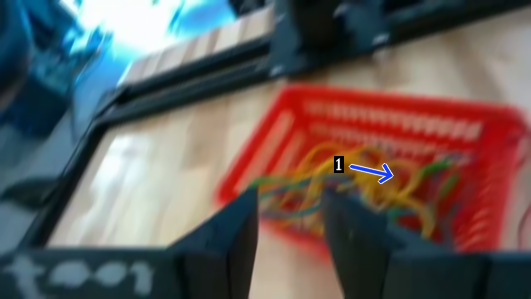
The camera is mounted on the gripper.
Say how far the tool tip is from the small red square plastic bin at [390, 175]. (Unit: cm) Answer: about 10.8 centimeters
